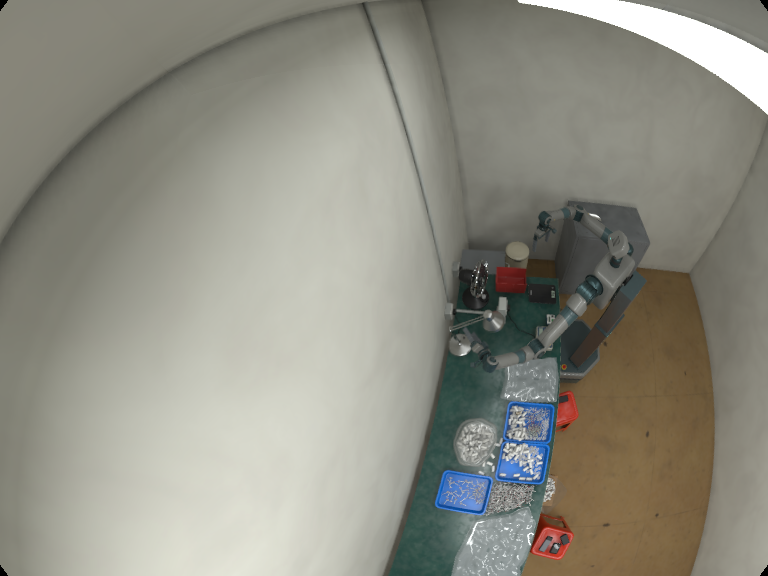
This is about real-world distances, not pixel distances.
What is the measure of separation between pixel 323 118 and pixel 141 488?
28.35 inches

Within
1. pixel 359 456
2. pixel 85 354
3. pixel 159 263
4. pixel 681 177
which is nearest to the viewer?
pixel 85 354

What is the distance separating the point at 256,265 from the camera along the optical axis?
41.5 cm

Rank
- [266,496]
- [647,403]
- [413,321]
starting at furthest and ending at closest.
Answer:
[647,403] > [413,321] > [266,496]

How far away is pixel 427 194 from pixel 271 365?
113.6 centimetres

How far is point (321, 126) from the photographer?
1.725 feet

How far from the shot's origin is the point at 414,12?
1049mm

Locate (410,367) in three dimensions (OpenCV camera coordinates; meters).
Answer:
(0.119, 0.358, 1.248)

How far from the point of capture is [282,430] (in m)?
0.48

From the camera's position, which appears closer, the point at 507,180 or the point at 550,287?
the point at 550,287

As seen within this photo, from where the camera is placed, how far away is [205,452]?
31.2 centimetres

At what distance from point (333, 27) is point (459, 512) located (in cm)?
222.7

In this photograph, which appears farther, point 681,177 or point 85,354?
point 681,177

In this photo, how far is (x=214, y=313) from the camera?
345 millimetres

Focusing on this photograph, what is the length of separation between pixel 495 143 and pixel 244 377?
233.8 cm

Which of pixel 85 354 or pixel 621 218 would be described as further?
pixel 621 218

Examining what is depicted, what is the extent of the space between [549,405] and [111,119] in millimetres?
2072

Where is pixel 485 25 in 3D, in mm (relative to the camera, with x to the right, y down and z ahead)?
(656, -1695, 1203)

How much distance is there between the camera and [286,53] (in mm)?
386

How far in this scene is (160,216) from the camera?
0.26 metres

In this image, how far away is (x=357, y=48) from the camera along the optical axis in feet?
1.99

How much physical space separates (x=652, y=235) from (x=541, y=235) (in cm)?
185.1

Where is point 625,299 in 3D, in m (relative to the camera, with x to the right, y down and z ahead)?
(1.314, 0.063, 1.162)
